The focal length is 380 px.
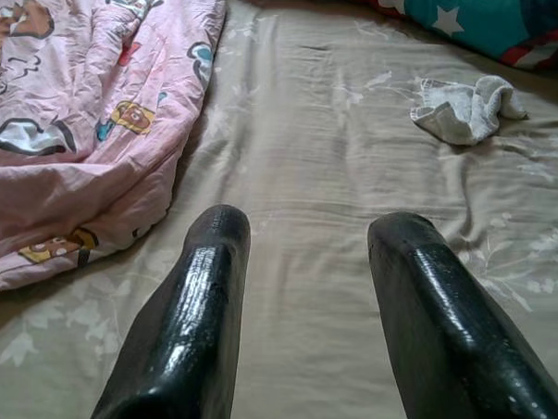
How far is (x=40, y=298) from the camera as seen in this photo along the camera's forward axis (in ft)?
1.258

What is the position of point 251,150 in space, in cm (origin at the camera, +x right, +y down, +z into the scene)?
(-4.3, -8.7, 55.3)

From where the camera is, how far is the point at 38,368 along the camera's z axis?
0.338 m

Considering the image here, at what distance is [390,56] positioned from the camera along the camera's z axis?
74.0 centimetres

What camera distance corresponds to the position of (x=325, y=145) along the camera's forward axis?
0.568 meters

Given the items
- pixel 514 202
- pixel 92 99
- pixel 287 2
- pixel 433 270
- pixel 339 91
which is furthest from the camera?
pixel 287 2

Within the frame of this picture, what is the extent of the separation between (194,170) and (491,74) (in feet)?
1.925

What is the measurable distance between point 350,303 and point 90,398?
25.8 centimetres

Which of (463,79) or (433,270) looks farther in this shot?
(463,79)

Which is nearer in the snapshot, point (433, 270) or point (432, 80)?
point (433, 270)

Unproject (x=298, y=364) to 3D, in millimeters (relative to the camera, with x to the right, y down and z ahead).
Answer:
(18, 146, 351)

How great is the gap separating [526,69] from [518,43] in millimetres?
61

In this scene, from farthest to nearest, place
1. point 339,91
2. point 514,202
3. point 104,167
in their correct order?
point 339,91 > point 514,202 > point 104,167

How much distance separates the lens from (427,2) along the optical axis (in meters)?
0.742

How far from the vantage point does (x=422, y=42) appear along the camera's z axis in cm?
76.9

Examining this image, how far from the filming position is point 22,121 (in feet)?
1.722

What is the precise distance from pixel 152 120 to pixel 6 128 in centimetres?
19.2

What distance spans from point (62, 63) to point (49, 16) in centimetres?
22.6

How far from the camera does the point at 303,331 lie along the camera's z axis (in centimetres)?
37.2

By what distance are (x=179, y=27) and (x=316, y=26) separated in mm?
295

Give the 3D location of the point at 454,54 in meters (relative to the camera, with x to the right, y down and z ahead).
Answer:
(0.353, -0.312, 0.738)

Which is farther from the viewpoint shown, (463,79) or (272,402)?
(463,79)

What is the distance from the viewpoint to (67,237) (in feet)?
1.343
